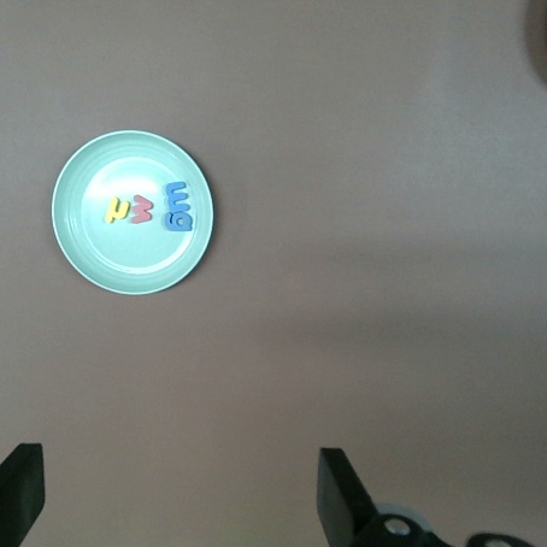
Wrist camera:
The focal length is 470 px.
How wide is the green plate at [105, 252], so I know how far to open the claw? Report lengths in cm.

20.0

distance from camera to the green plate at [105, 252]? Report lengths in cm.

60.4

